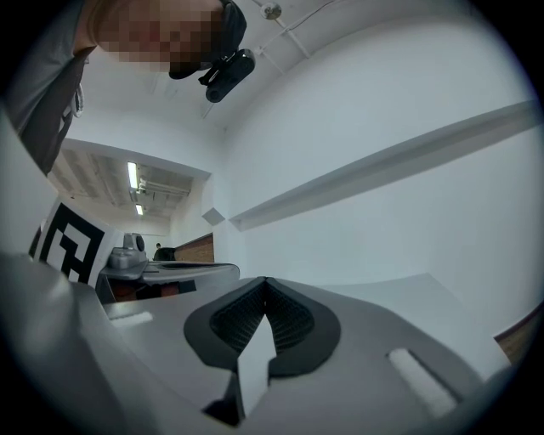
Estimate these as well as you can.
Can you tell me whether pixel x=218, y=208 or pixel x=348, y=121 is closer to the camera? pixel x=348, y=121
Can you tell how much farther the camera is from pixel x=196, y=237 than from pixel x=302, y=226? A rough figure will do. roughly 1.4 m
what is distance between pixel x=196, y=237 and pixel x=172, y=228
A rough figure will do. roughly 3.4 m
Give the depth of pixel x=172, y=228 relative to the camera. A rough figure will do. roughly 4.6 m
